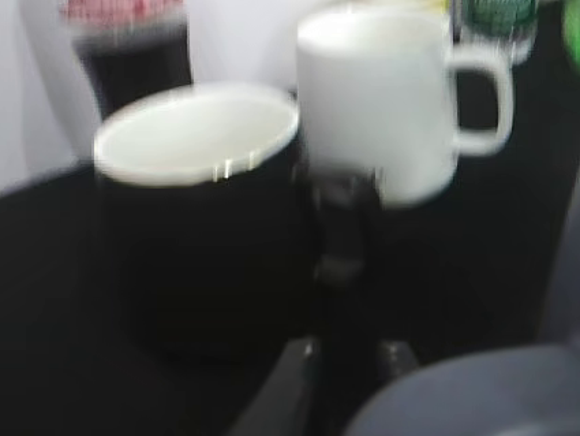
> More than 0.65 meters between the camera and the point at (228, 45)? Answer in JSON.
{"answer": false}
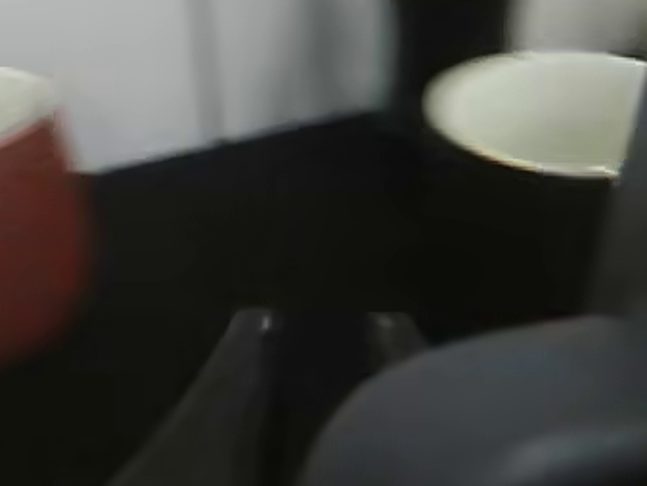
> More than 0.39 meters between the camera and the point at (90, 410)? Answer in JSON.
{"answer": false}
